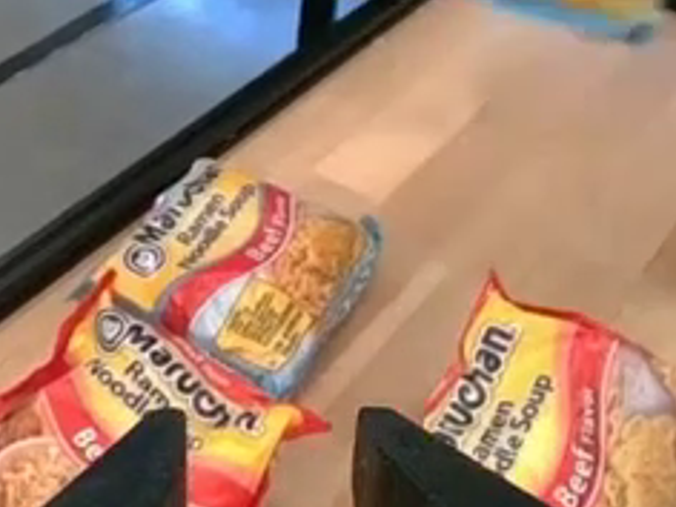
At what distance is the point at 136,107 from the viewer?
207.7 centimetres

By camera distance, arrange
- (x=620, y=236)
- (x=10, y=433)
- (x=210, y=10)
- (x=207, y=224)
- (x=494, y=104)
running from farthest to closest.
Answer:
(x=210, y=10)
(x=494, y=104)
(x=620, y=236)
(x=207, y=224)
(x=10, y=433)

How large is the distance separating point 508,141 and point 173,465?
21.57 inches

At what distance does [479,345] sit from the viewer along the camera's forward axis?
399 millimetres

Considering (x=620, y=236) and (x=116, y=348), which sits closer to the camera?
(x=116, y=348)

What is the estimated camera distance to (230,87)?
2.165 meters

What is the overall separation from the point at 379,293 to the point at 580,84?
26.0 centimetres

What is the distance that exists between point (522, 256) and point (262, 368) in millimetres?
190

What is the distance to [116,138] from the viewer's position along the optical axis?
6.491 feet

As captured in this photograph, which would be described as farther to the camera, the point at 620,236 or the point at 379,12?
the point at 379,12

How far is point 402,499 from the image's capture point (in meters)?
0.088

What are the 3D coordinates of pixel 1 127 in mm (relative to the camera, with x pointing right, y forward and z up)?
(-747, 1973, 281)

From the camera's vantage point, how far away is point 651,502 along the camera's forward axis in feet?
1.219

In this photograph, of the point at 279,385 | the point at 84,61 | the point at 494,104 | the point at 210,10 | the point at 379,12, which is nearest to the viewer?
the point at 279,385

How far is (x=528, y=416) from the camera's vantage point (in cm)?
38.4

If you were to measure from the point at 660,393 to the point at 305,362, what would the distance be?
0.145 meters

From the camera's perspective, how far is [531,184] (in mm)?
586

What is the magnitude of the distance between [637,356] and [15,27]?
7.207 ft

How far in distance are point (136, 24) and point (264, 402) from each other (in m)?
2.122

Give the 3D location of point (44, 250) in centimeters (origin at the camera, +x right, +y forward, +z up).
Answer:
(-15.5, 47.1, 0.2)

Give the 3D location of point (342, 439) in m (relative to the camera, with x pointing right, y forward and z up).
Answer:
(0.000, 0.429, -0.085)

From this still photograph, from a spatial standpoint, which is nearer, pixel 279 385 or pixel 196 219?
pixel 279 385

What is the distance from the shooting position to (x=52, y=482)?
35.4 cm
